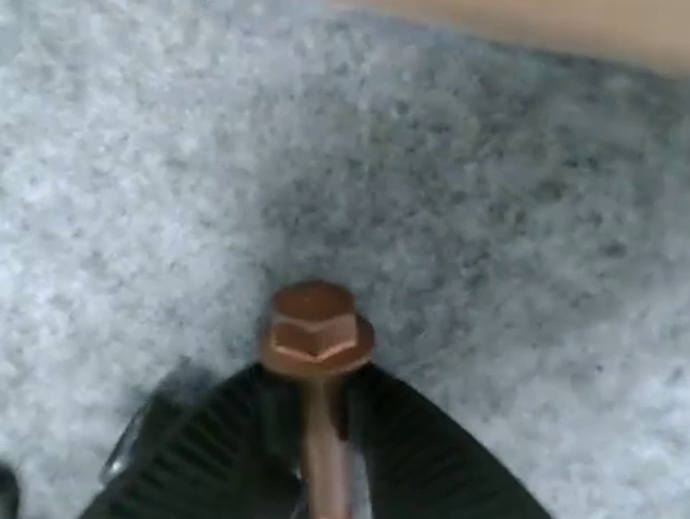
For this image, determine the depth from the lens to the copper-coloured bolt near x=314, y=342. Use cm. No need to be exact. 11
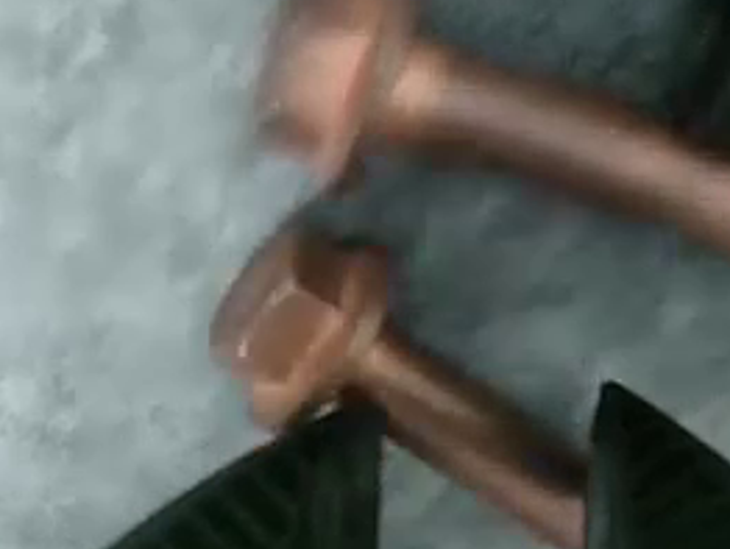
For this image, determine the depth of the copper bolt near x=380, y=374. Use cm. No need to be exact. 12
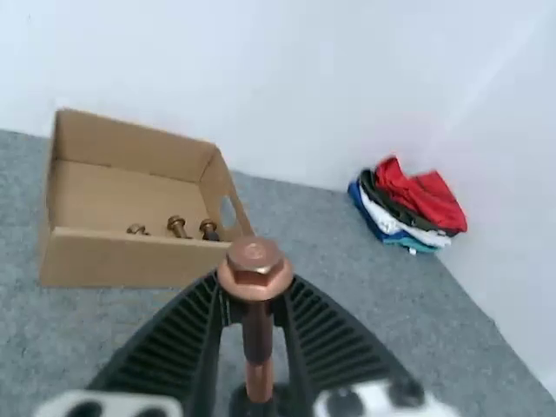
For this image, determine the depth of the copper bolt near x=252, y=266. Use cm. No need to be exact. 11
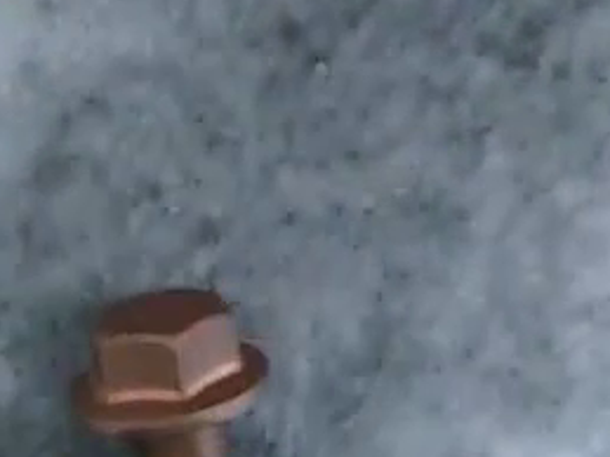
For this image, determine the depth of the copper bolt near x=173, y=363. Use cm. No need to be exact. 10
